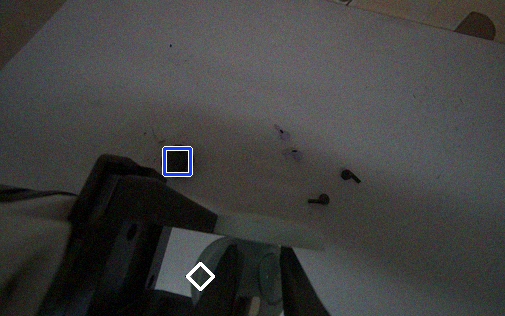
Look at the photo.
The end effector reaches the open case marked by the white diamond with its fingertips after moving three centimetres left, zero centimetres down and one centimetre back.
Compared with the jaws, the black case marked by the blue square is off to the left.
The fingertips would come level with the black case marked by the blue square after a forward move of eighteen centimetres.
